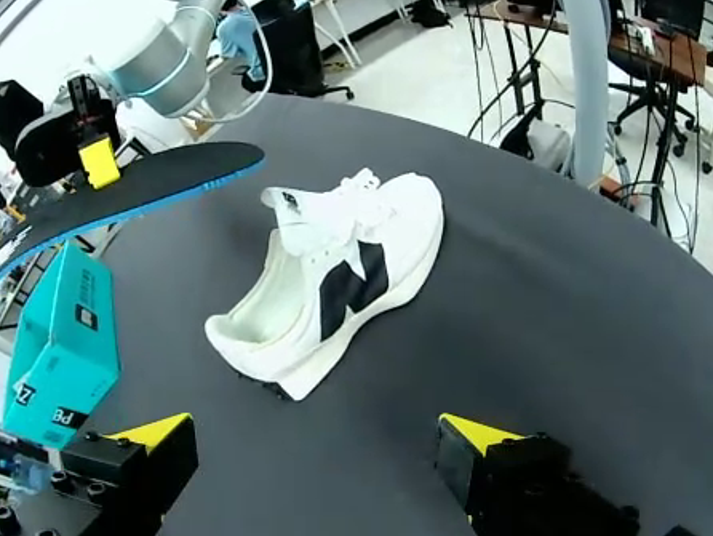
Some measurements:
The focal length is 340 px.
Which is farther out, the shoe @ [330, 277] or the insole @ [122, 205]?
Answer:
The farther one is the shoe.
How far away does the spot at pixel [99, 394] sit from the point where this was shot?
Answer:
Around 45.5 cm.
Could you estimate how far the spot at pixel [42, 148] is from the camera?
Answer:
It's roughly 19.5 cm from the lens.
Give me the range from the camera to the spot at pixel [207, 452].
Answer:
Estimated at 33.1 cm.
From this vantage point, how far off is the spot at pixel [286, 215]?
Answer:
27.0 cm.
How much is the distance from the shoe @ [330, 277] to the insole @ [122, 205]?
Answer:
It's about 18.2 cm.
